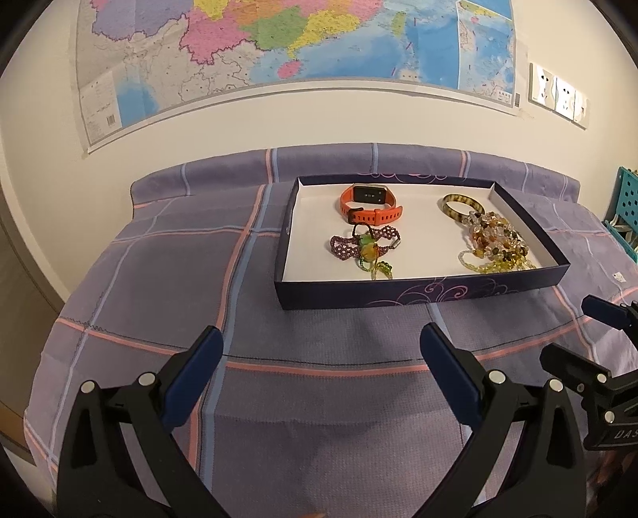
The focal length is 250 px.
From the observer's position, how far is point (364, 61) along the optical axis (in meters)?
0.28

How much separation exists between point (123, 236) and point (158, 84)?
27.5 cm

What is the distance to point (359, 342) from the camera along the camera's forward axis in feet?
0.53

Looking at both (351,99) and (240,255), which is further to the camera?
(351,99)

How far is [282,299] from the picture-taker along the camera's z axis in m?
0.18

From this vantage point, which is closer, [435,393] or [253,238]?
[435,393]

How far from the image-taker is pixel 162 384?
0.199 ft

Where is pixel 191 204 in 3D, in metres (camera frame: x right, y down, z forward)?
(-0.193, -0.080, 0.325)

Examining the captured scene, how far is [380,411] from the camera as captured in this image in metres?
0.12

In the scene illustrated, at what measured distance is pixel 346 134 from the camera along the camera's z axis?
0.36 m

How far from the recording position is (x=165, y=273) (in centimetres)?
21.7

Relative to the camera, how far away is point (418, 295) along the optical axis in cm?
17.3

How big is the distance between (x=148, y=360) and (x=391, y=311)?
0.20m

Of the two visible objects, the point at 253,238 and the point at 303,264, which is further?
the point at 253,238

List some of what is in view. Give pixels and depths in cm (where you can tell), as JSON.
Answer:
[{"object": "brown bangle", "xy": [463, 205]}, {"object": "cloth-covered table", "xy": [160, 279], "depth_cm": 21.1}, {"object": "dark blue box lid", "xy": [419, 295], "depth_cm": 17.3}, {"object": "map", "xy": [279, 48]}, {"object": "orange watch band", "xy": [369, 205]}, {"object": "teal crate", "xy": [624, 207]}]

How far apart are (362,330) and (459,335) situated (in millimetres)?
76

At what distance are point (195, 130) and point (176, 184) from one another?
105mm

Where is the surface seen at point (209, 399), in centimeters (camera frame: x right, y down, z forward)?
(-7.2, 9.2, 12.9)
